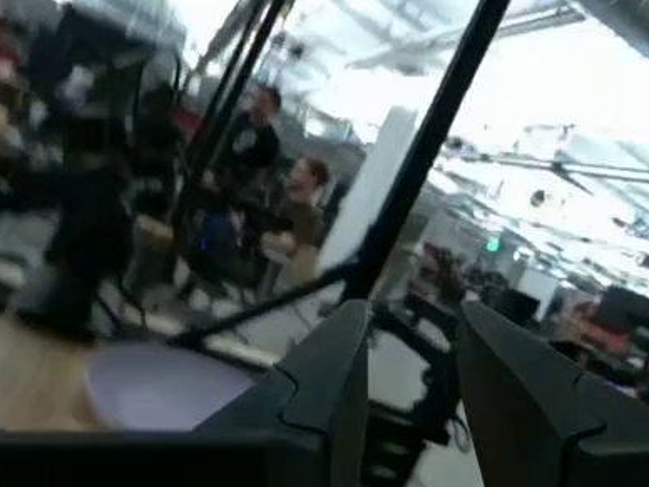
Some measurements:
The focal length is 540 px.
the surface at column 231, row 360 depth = 83.5 centimeters
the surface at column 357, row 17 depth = 395.5 centimeters
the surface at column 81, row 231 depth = 69.8 centimeters
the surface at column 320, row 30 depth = 397.5 centimeters
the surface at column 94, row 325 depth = 73.8 centimeters
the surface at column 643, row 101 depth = 382.1 centimeters
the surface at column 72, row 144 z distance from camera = 60.4 centimeters
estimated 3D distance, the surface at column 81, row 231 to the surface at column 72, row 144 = 13.5 centimeters
